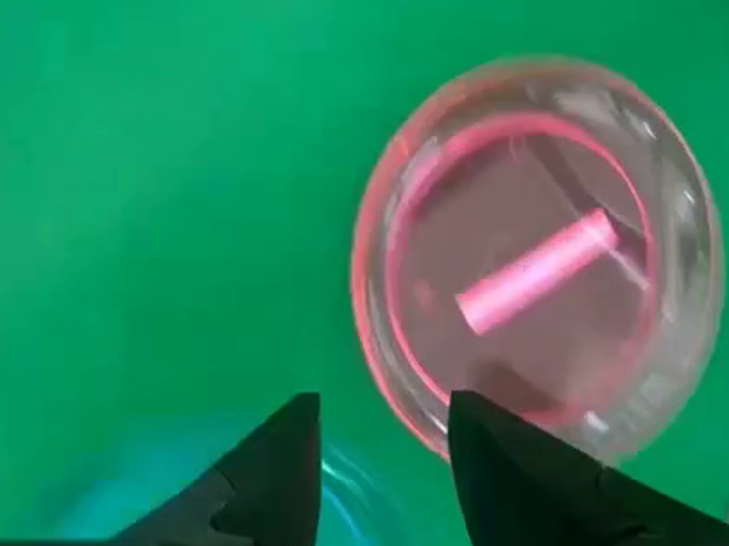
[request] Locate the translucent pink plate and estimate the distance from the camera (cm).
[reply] (475, 217), 22.7 cm
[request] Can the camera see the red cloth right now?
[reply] No.
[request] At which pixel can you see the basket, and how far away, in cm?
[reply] No basket in view, so I can't say.
